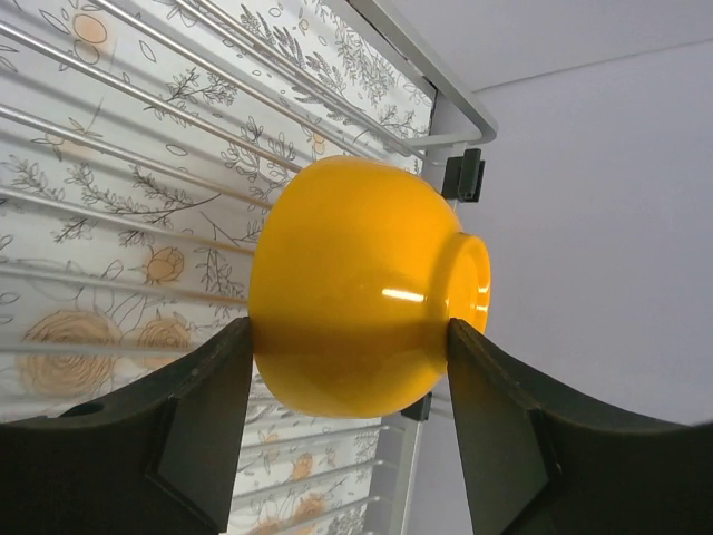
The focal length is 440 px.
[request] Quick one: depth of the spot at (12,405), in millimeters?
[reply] 173
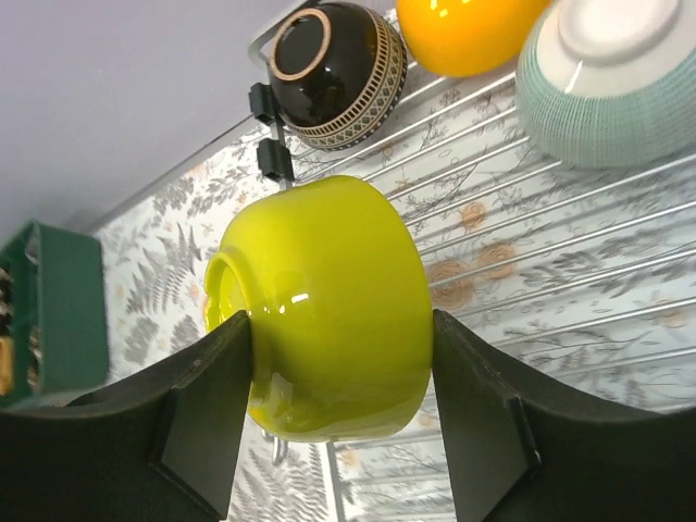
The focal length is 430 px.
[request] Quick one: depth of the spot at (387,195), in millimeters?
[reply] 365
